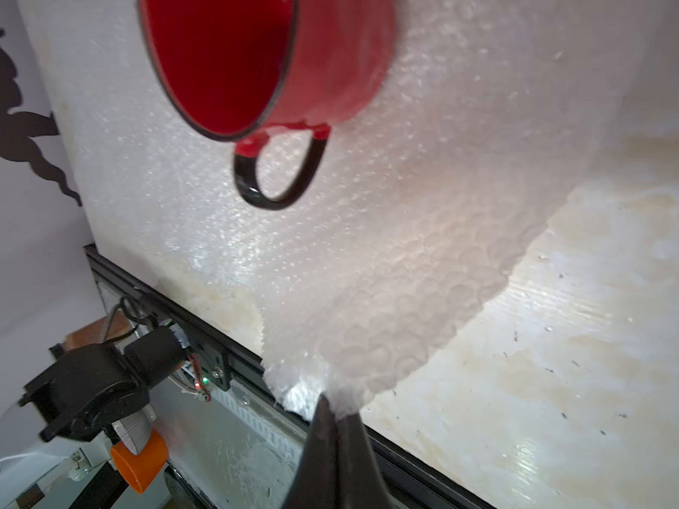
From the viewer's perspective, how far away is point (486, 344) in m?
0.181

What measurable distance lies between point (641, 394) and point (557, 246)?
8.2 cm

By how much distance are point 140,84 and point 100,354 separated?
284 mm

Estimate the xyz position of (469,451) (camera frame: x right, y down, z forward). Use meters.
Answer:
(0.097, 0.137, 0.217)

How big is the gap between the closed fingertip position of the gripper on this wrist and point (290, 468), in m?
0.356

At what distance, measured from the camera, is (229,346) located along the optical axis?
0.359 metres

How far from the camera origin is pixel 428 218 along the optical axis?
17.2 cm

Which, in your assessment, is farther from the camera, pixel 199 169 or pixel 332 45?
pixel 199 169

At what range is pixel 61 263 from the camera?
0.530 metres

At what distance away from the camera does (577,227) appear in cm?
13.6

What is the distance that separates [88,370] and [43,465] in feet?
0.268

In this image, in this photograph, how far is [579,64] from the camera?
117 mm

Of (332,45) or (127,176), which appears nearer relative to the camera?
(332,45)

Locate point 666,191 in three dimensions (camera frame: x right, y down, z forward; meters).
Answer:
(0.135, -0.024, 0.117)

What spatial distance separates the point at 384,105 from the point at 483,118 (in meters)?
0.054

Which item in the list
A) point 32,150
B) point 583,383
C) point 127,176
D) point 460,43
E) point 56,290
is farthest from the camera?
point 56,290

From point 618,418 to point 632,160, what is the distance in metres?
0.127

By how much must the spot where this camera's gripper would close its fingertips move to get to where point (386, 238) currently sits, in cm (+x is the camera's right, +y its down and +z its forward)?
(3.1, -5.8, 9.5)

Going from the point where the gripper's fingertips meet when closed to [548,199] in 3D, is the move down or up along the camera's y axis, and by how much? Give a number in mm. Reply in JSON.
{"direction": "up", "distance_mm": 73}

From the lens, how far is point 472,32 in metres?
0.132

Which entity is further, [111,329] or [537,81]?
[111,329]

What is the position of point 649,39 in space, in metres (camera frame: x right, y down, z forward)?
(0.117, -0.075, 0.106)

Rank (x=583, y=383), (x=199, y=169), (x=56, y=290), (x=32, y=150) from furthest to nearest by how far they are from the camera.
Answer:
(x=56, y=290), (x=32, y=150), (x=199, y=169), (x=583, y=383)

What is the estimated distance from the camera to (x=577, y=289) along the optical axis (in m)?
0.145

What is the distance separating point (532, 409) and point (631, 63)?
0.174 meters

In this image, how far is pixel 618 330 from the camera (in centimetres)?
14.2

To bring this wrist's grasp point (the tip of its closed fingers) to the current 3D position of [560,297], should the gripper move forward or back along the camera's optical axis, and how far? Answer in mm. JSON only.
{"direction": "forward", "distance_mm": 54}
